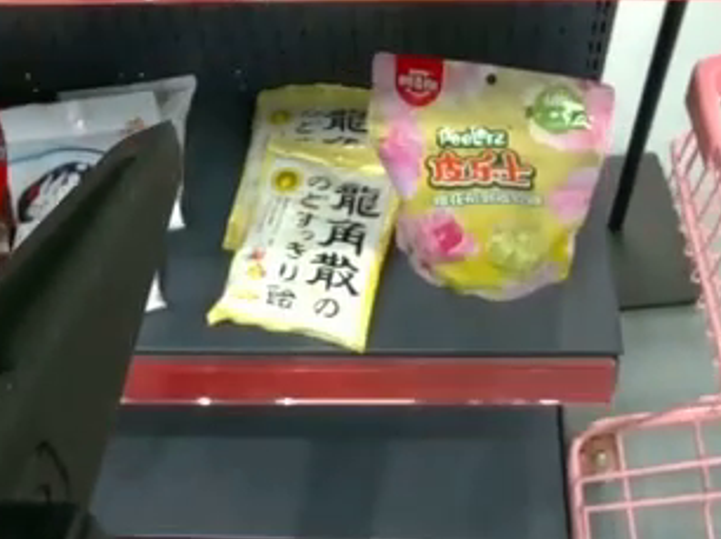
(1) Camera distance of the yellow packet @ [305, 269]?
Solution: Somewhere near 64.4 cm.
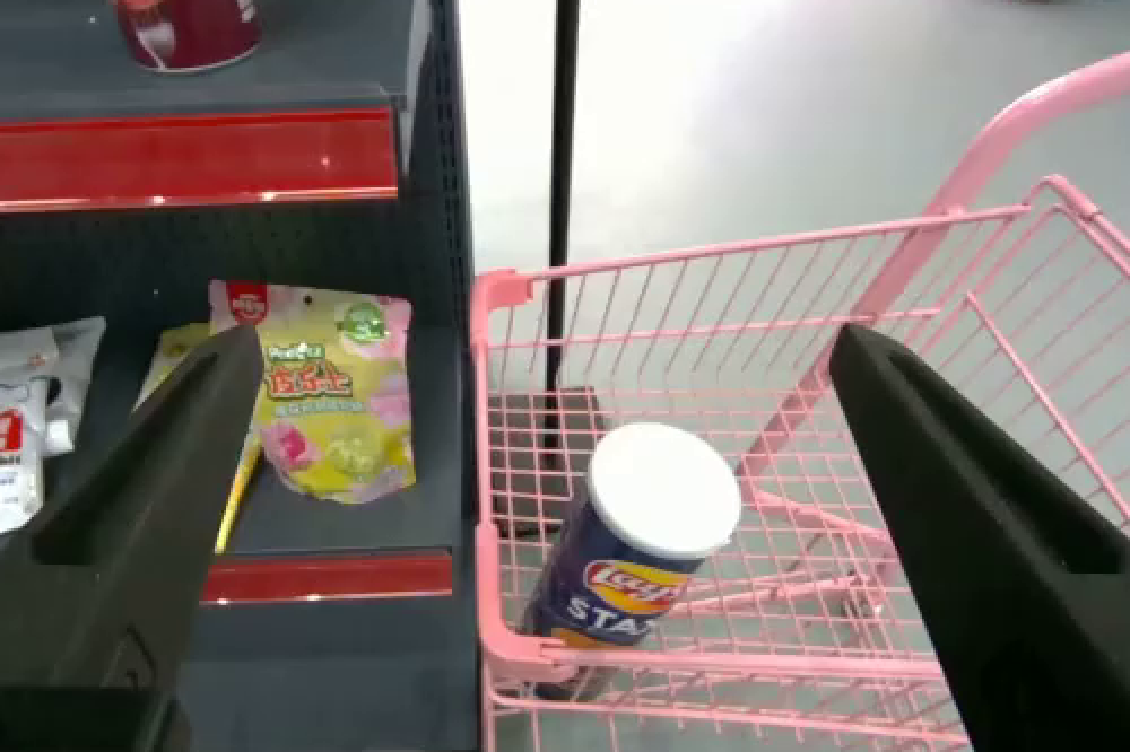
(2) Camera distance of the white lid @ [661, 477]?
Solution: Somewhere near 33.2 cm.
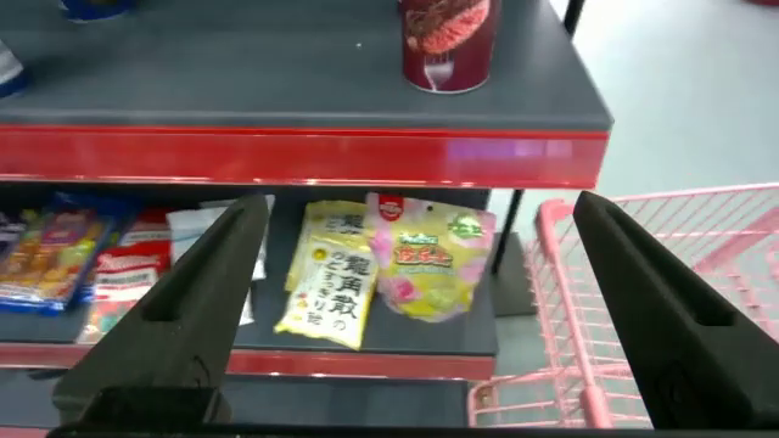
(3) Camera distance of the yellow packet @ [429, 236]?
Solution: Somewhere near 52.7 cm.
